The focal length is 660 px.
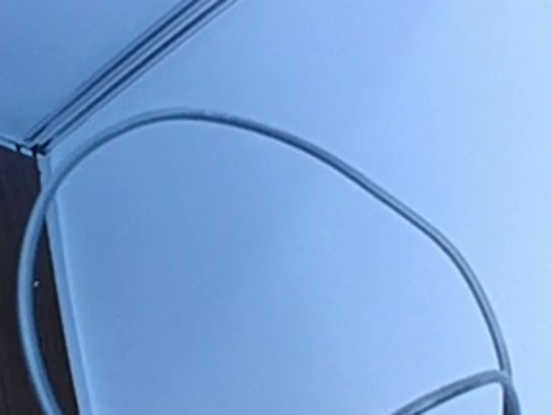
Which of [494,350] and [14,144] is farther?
[14,144]

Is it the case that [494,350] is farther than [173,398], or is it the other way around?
[173,398]

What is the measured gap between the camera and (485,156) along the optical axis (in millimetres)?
579

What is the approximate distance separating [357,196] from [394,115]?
88mm

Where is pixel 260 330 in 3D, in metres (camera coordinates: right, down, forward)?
(-0.015, 0.123, 0.654)

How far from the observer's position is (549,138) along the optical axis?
55.0cm

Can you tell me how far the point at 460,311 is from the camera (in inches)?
21.91

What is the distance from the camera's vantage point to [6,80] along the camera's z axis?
0.80 metres

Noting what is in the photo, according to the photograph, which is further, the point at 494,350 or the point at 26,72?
the point at 26,72

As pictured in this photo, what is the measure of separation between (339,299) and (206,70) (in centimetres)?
33.5

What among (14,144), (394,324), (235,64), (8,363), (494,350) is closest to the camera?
(494,350)

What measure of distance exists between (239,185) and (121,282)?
192 mm

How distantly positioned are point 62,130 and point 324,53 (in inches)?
16.39

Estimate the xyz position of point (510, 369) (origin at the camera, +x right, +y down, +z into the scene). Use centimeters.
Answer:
(19.8, 13.4, 51.9)

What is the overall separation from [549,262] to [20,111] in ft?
2.29

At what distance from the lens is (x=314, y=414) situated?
0.60 meters

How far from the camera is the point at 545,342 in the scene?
1.672 feet

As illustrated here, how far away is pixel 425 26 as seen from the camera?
25.19 inches

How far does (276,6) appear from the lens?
750 millimetres

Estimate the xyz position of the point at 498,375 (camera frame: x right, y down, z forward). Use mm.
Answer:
(186, 137, 512)

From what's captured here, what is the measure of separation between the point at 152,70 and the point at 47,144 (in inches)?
8.12

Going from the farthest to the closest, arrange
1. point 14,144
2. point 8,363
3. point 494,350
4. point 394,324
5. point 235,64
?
point 14,144 > point 235,64 > point 8,363 > point 394,324 > point 494,350

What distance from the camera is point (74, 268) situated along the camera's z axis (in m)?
0.82
